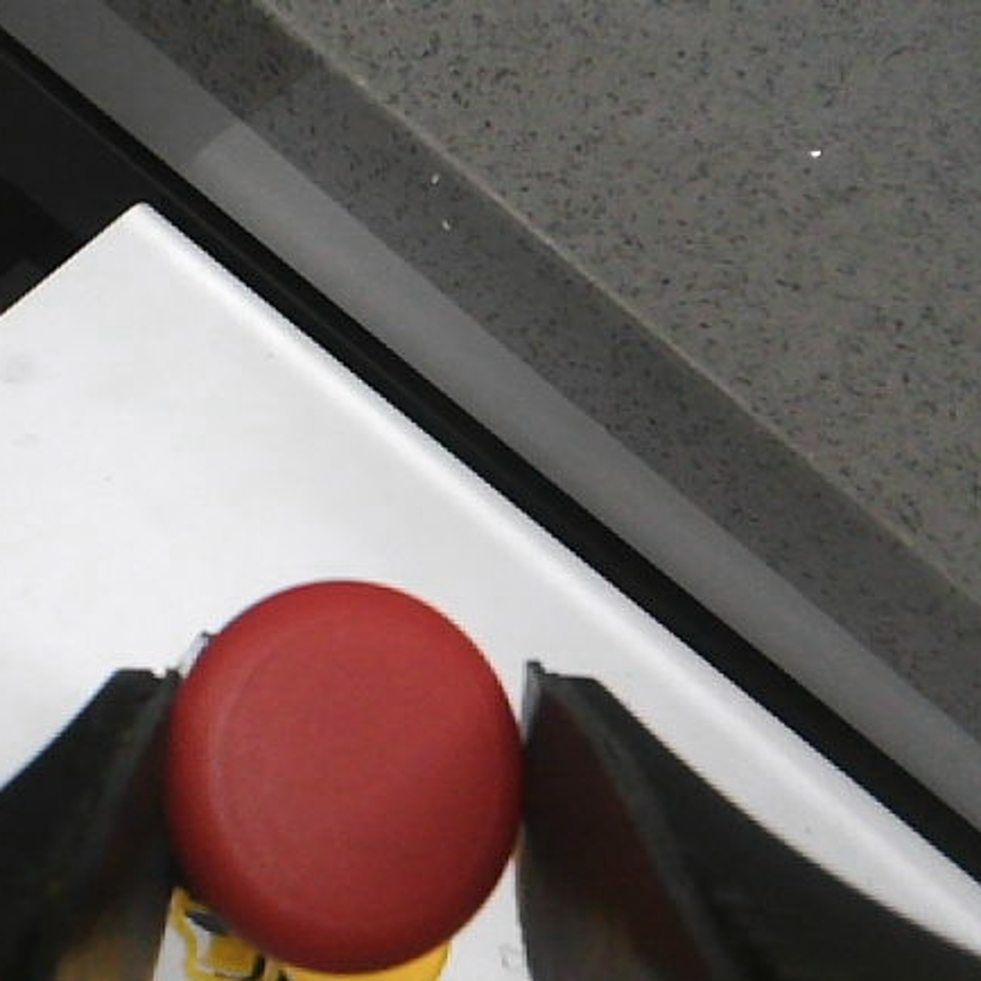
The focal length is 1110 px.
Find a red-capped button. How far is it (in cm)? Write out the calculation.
Location: (342, 785)
Endpoints: (344, 582), (344, 970)
Apparent size = 970 − 582 = 388 px
Real size ≈ 3.9 cm
Depth = focal length × real size ÷ apparent size = 1110 × 3.9 ÷ 388 = 11.2 cm
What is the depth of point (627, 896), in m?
0.088
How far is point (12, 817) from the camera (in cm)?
8.5
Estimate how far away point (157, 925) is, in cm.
10.8
